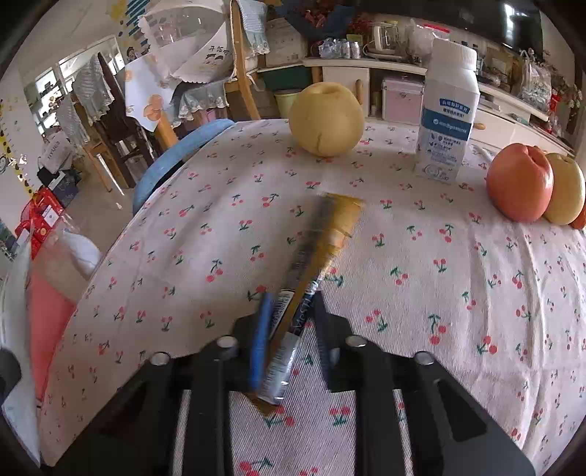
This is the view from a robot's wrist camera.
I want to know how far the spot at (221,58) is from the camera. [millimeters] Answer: 824 mm
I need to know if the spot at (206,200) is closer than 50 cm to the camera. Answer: yes
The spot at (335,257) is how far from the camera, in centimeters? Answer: 14.8 cm
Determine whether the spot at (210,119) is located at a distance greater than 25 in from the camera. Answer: yes
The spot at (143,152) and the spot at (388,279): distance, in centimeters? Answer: 143.6 cm
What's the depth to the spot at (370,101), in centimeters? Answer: 98.8 cm
